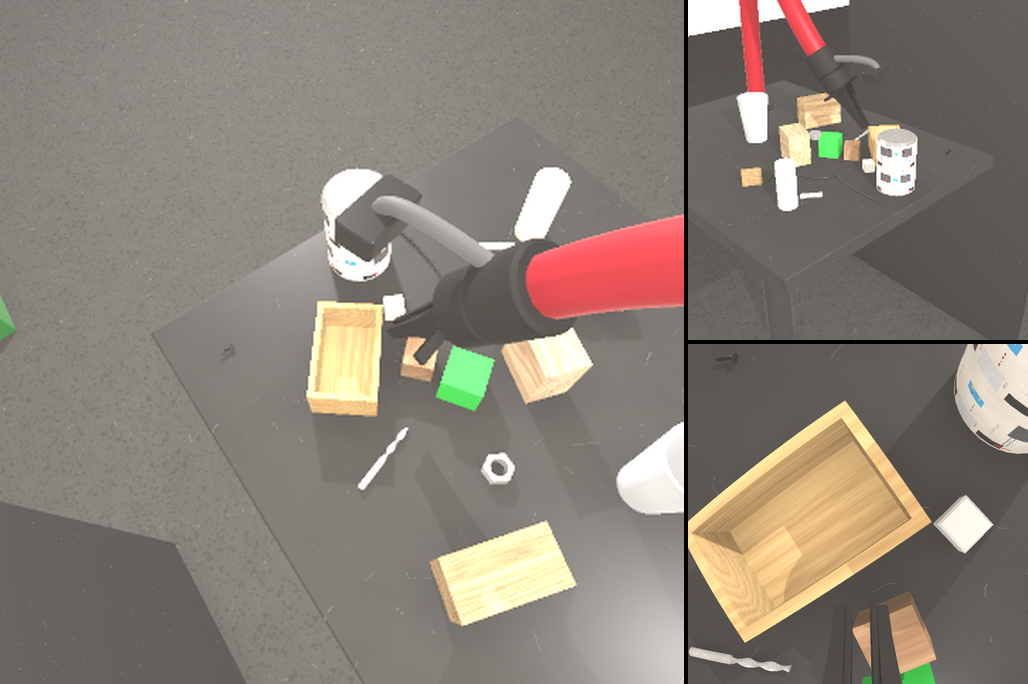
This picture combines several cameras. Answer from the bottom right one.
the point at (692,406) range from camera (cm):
20
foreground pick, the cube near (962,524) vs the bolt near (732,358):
cube
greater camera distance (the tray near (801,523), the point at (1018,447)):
tray near (801,523)
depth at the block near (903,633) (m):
0.15
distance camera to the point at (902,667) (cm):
15
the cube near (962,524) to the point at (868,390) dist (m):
0.10
